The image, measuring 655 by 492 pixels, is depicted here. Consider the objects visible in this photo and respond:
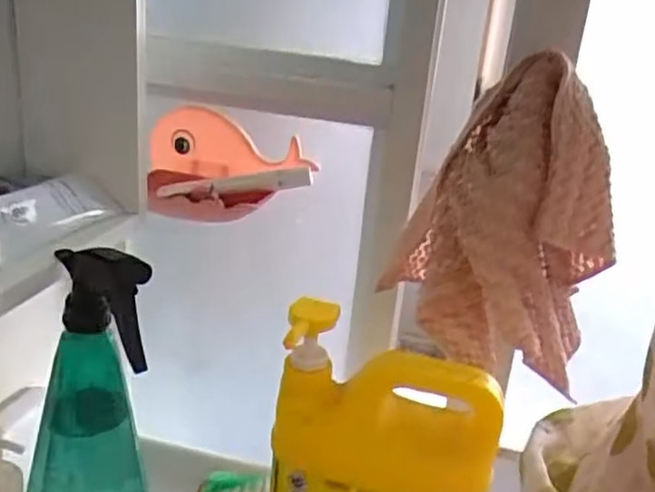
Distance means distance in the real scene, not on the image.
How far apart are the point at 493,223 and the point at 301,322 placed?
16.2 centimetres

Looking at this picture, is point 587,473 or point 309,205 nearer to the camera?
point 587,473

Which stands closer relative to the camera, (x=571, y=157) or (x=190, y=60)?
(x=571, y=157)

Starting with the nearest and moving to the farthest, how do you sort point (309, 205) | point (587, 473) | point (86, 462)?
point (587, 473), point (86, 462), point (309, 205)

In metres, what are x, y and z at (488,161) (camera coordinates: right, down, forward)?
(0.115, -0.060, 0.474)

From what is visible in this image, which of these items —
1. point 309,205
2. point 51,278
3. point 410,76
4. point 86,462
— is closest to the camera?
point 51,278

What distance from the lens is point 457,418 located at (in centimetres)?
41.1

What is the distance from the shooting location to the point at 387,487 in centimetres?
42.0

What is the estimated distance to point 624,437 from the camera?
0.866ft

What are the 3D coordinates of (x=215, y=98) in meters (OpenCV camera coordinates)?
(-0.099, -0.130, 0.586)

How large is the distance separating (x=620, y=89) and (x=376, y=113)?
0.545 meters

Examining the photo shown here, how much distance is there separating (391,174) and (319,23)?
0.147 metres

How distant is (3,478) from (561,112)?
1.432 ft

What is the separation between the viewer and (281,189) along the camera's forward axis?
23.61 inches

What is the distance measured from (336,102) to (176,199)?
0.534 feet

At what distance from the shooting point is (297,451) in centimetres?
43.2

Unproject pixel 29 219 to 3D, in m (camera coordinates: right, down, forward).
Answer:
(-0.202, -0.018, 0.451)

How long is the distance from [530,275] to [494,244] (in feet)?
0.116

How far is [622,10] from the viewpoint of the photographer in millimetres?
903

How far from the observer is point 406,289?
612 millimetres

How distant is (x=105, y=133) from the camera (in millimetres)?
799

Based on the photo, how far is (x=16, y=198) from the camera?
0.447 meters

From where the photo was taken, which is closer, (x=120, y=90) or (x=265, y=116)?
(x=265, y=116)
